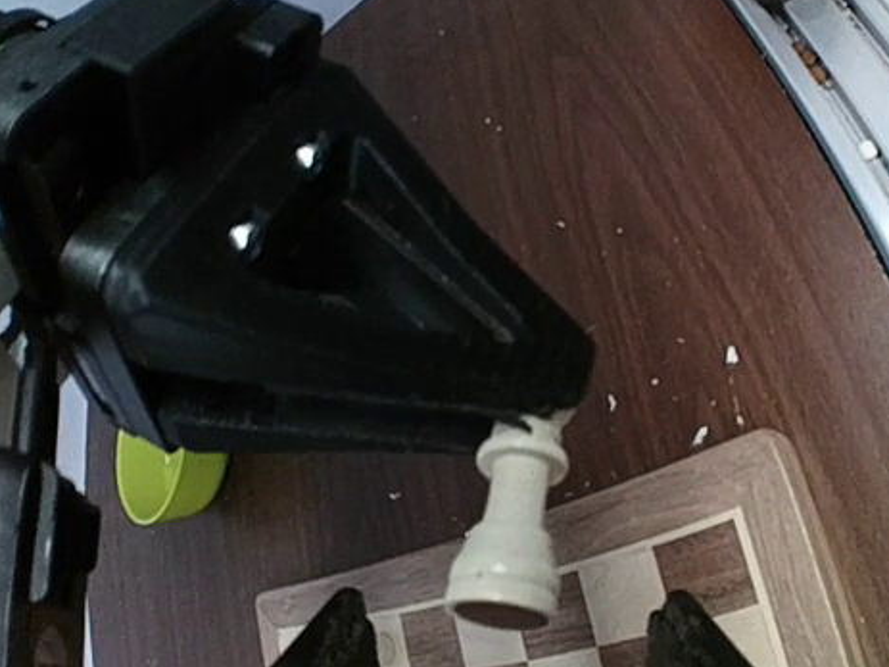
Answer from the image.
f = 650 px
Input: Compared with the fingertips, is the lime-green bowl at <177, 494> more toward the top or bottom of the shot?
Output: Top
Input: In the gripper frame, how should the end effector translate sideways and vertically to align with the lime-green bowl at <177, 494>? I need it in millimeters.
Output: 206 mm left, 174 mm down
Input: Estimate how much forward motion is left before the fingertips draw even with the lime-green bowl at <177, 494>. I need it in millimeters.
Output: Around 202 mm
